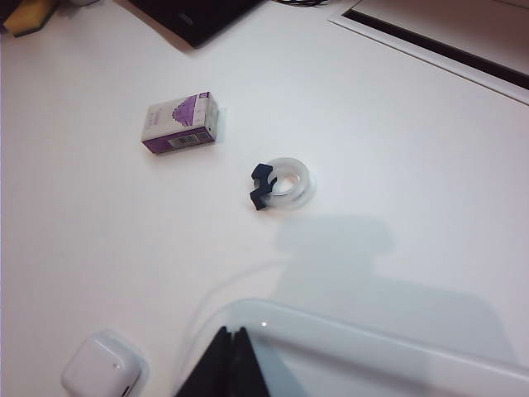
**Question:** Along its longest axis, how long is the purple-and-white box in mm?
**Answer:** 82 mm

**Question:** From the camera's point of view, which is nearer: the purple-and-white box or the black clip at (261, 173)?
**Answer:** The black clip

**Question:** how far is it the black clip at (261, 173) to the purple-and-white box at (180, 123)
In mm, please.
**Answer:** 118 mm

